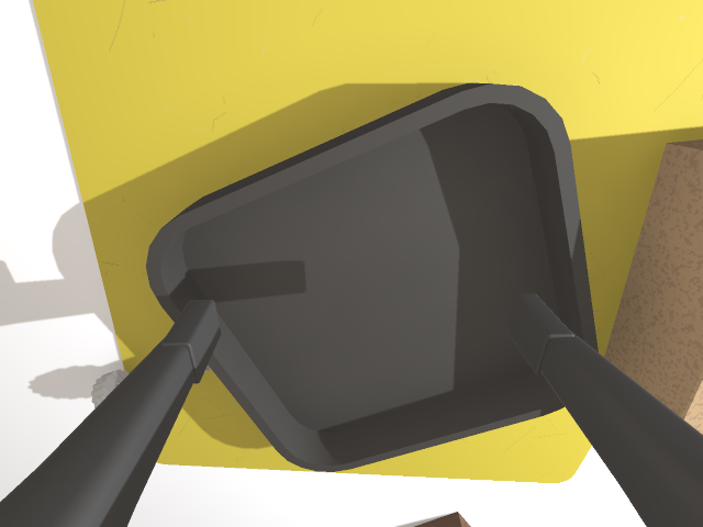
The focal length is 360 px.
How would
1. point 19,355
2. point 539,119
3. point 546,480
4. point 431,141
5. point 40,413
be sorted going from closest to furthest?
point 539,119, point 431,141, point 19,355, point 40,413, point 546,480

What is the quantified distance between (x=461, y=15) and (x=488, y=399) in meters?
0.192

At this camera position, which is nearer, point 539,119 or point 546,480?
point 539,119

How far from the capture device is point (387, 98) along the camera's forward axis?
14.7 cm

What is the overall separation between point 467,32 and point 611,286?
0.145m

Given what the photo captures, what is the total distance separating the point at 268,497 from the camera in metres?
0.272

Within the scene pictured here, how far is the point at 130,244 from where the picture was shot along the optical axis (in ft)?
0.573

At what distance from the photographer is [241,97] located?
146 mm

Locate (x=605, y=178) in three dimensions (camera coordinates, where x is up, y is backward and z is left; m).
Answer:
(0.038, -0.163, -0.115)

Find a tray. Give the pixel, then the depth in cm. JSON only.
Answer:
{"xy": [388, 277], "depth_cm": 18.1}

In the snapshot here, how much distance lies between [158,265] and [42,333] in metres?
0.109

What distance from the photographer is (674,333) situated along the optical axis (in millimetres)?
160

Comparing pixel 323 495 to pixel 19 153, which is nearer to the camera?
pixel 19 153

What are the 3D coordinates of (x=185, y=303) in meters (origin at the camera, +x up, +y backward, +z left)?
(-0.019, -0.167, 0.077)

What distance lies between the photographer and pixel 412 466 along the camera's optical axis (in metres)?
0.255

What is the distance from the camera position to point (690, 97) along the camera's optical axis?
148 millimetres

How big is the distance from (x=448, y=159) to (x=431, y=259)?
48mm

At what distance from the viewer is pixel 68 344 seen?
0.666 ft
